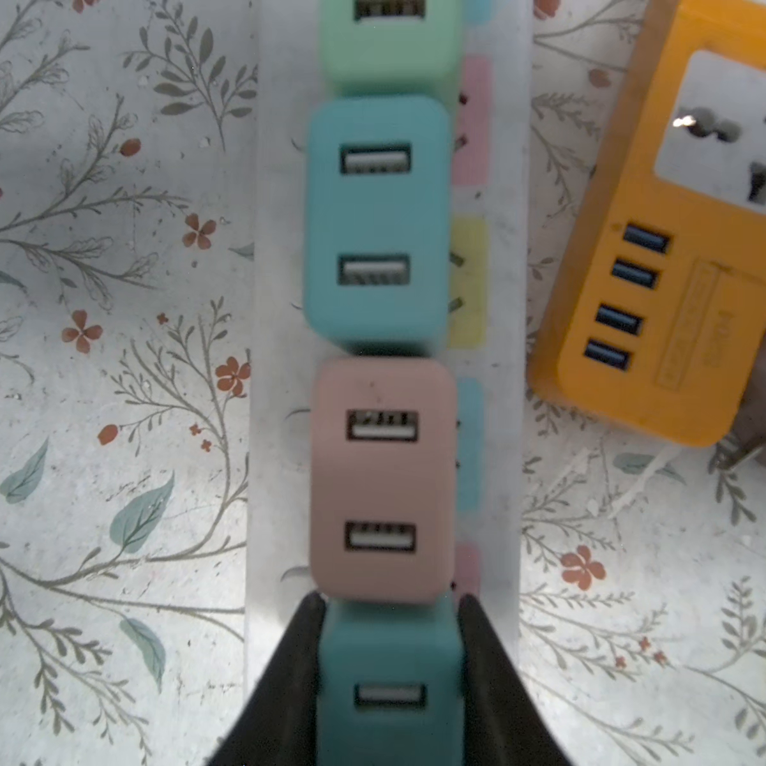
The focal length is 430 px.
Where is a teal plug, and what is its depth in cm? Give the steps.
Position in the image: (389, 696)
Edge pixels: (318, 679), (462, 679)
Apparent size = 462 − 318 = 144 px
Real size ≈ 2.3 cm
Depth = focal length × real size / apparent size = 430 × 2.3 / 144 = 6.9 cm
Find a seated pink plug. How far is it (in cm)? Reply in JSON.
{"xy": [382, 477], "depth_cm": 6.9}
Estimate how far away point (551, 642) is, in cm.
14.7
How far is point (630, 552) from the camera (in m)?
0.146
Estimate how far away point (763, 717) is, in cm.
14.4
